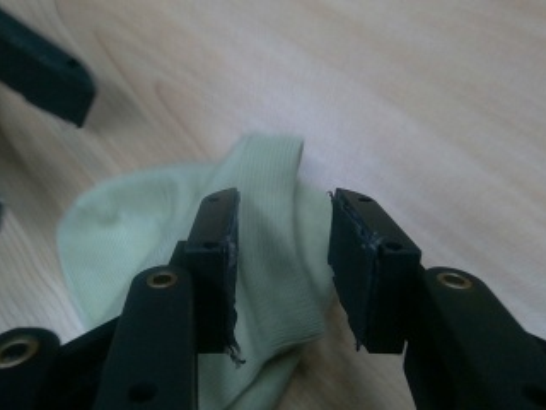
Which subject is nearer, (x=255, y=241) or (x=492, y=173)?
(x=255, y=241)

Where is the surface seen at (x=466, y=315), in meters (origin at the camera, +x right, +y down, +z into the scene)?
(0.029, 0.017, 0.058)

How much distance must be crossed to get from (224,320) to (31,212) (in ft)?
0.34

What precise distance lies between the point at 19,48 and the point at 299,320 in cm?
11.7

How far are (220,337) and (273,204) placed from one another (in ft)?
0.16

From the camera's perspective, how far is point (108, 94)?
6.08 inches

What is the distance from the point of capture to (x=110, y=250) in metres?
0.11

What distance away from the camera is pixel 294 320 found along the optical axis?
9.5 centimetres

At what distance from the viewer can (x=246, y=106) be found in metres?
0.15

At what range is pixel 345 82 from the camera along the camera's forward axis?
5.97 inches

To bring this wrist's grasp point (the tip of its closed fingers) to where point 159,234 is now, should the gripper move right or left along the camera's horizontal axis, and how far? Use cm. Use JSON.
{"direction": "left", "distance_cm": 3.7}

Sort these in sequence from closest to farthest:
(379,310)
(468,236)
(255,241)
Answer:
(379,310), (255,241), (468,236)

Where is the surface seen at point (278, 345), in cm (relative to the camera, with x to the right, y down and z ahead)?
(0.1, 3.5, 9.2)

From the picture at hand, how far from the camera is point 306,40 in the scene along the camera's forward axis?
0.16m

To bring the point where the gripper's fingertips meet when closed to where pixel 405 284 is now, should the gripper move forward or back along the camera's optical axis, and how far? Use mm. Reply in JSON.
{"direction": "back", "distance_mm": 43}

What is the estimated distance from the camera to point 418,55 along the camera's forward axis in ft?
0.51

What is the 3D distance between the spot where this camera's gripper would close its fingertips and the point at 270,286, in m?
0.02

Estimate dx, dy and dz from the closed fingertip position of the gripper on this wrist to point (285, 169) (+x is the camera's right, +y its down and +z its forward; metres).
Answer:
(0.002, -0.017, 0.001)

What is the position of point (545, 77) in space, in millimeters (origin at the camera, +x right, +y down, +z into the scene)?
(104, -49, 149)

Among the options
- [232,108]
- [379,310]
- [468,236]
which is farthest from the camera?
[232,108]

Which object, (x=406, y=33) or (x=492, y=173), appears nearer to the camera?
(x=492, y=173)

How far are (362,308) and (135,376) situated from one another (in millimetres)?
45

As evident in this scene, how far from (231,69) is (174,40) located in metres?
0.03

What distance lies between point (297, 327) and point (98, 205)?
0.07m

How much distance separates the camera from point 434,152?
0.447ft

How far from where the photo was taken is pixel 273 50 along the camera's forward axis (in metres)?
0.16

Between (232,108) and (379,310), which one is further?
(232,108)
